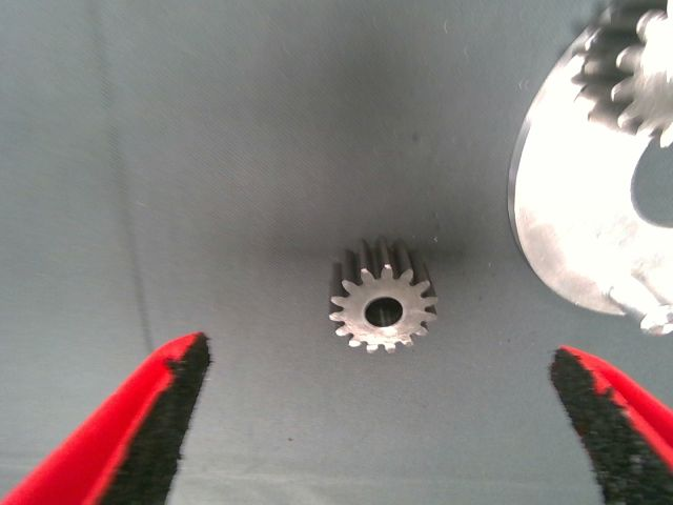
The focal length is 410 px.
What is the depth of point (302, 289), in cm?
17.9
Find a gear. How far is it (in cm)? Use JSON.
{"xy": [384, 297], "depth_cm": 15.8}
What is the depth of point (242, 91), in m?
0.139
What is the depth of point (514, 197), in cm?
15.3
